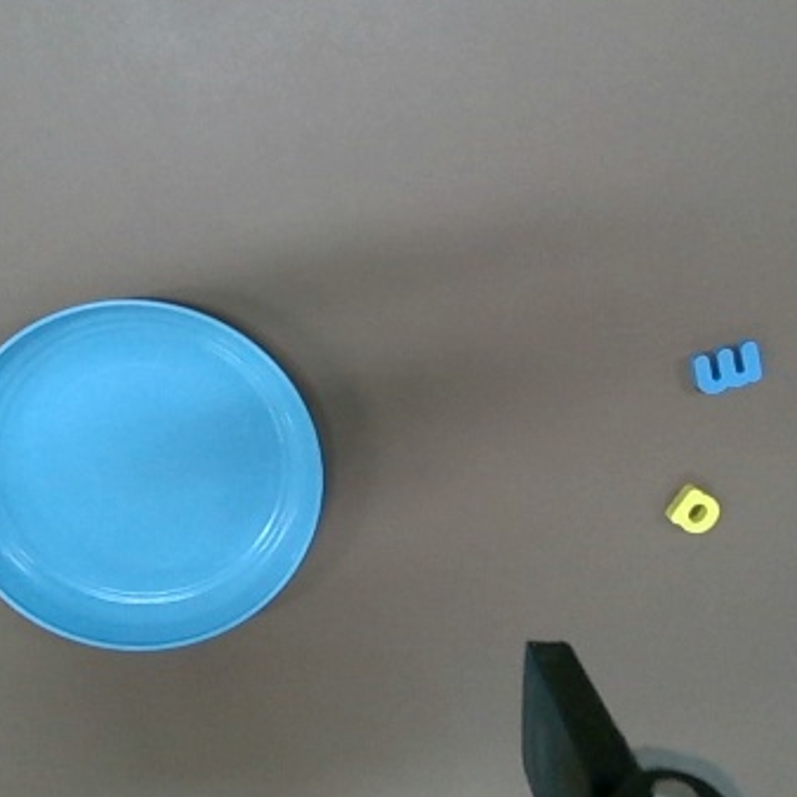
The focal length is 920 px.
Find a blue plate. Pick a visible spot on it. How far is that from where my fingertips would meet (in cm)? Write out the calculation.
Where the fingertips would meet: pixel (256, 662), depth ≈ 16.4 cm
Blue plate: pixel (135, 453), depth ≈ 49.8 cm
Forward = object depth - fingertip depth = 49.8 - 16.4 = 33.4 cm
Right of the fingertips ≈ -8.7 cm
Down from the fingertips ≈ 1.2 cm
Straight-line distance = √(forward² + right² + down²) = √(33.4² + (-8.7)² + 1.2²) = 34.5 cm
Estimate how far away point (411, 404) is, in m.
0.50
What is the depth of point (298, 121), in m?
0.47
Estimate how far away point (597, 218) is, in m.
0.49
